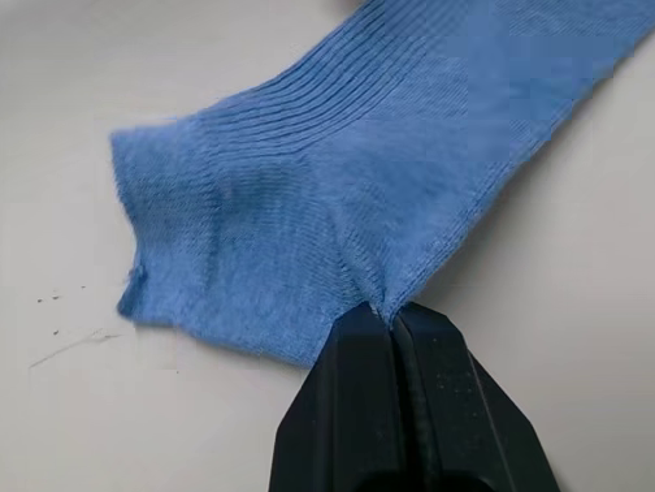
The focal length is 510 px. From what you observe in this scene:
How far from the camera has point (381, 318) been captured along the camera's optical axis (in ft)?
0.299

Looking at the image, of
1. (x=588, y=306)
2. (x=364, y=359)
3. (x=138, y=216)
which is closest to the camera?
(x=364, y=359)

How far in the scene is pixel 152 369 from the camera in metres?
0.111

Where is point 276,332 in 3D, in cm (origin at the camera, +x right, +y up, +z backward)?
(-1.1, -1.8, -10.6)

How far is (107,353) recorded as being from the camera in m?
0.116

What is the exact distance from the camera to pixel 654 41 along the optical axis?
0.123 meters

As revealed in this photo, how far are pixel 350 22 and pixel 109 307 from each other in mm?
97

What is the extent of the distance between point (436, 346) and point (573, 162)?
6.1cm

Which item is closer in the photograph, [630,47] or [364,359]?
[364,359]

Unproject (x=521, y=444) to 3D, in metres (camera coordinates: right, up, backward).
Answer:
(0.024, -0.024, -0.060)

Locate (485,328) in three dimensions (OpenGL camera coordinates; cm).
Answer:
(3.0, -1.6, -9.4)

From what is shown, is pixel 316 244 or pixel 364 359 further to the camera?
pixel 316 244

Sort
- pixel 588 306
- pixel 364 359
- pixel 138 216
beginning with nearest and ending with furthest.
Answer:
pixel 364 359 < pixel 588 306 < pixel 138 216

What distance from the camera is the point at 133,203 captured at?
125mm

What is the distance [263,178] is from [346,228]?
1.02 inches

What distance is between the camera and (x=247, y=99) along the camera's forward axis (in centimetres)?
13.3

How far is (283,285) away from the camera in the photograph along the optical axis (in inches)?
4.34

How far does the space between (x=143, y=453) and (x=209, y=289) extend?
1.43 inches

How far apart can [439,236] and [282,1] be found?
114mm

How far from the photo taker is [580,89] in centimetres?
11.7

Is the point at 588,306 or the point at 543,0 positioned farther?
the point at 543,0

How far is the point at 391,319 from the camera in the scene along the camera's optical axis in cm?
9.0

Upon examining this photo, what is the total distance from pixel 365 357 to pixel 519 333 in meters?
0.038
